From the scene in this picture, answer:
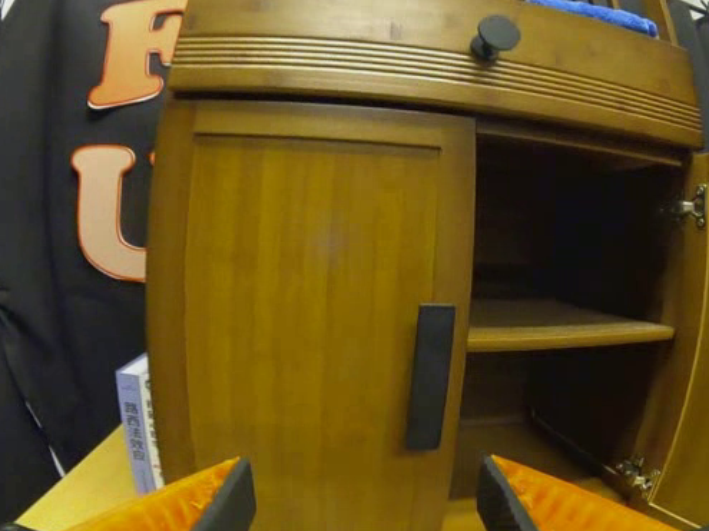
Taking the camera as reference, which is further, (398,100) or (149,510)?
(398,100)

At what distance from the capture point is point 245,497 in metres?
0.143

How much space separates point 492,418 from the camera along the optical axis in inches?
30.82

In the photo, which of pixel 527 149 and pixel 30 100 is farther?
pixel 30 100

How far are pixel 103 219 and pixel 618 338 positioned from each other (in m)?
1.006

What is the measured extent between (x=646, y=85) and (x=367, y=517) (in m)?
0.621

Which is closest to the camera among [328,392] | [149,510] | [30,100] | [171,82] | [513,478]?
[149,510]

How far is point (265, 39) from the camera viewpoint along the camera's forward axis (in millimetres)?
362

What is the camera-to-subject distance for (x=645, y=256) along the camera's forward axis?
49.5 centimetres

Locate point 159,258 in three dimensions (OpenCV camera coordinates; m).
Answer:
(-0.170, -0.005, 0.375)

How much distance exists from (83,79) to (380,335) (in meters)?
0.980

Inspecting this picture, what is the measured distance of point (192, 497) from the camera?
4.66 inches

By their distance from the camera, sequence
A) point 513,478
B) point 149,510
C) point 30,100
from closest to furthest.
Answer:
point 149,510
point 513,478
point 30,100

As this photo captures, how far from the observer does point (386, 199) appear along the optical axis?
1.293 feet

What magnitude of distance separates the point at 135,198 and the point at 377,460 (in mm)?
812

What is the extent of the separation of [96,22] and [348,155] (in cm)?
96.2

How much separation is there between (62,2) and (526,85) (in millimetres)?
1175

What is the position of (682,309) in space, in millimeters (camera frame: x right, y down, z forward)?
(369, 63, 421)

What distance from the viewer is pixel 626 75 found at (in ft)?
1.290

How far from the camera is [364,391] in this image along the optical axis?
41.5cm

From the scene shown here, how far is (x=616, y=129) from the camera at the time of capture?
1.298ft

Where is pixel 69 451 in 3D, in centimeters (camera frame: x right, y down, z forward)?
(-75.6, 57.1, 95.3)
